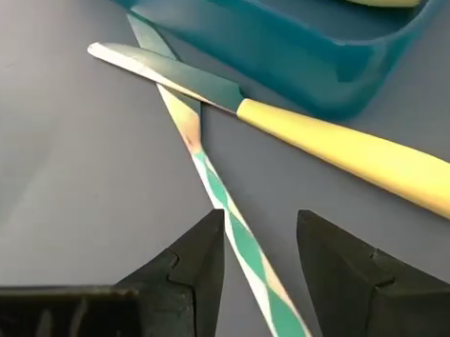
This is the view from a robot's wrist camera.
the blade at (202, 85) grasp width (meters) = 0.014
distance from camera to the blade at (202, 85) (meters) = 0.150
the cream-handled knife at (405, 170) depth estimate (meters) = 0.116
